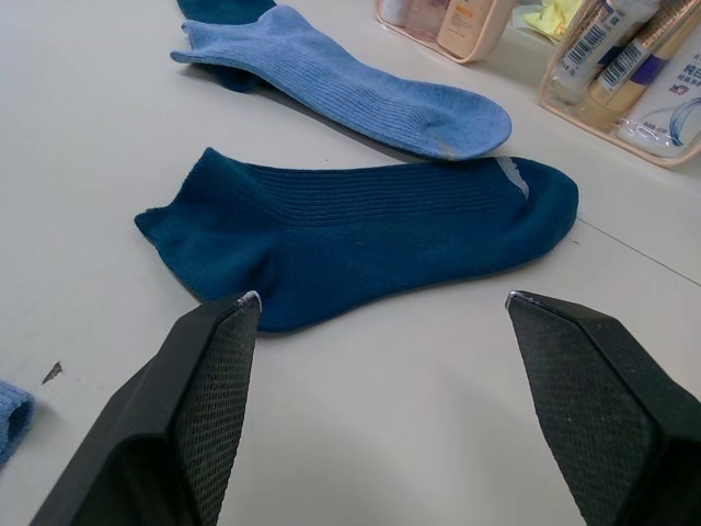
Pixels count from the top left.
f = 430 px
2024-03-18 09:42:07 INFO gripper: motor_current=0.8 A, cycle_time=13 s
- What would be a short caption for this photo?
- Blue socks on a white table
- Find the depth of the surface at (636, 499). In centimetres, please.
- about 6.1 cm
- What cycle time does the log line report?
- The log line reports a cycle time of 13 s.
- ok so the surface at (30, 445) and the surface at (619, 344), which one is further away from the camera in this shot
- the surface at (30, 445)
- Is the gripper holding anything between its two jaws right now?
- No, nothing.
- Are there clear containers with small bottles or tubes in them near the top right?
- Yes, clear containers holding small bottles and tubes are near the top right.
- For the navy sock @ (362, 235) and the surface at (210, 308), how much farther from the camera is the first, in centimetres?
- about 10.4 cm
